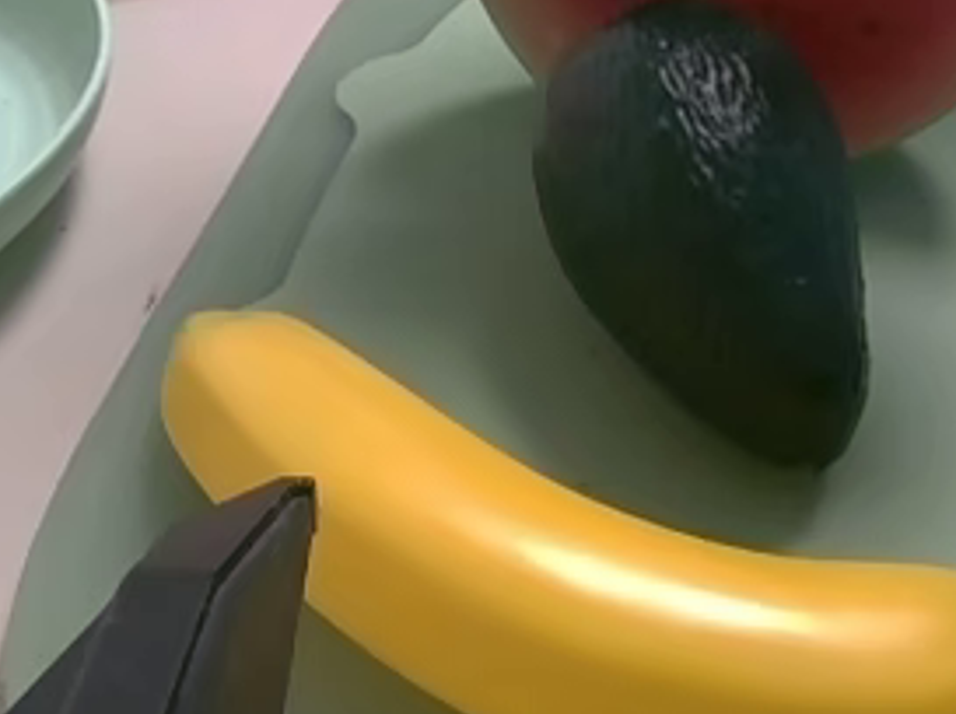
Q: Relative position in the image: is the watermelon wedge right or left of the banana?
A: right
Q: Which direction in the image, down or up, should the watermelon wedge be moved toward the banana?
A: down
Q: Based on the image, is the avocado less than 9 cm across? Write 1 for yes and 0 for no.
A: 1
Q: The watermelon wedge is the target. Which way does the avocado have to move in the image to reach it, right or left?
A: right
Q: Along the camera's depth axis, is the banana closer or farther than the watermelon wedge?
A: closer
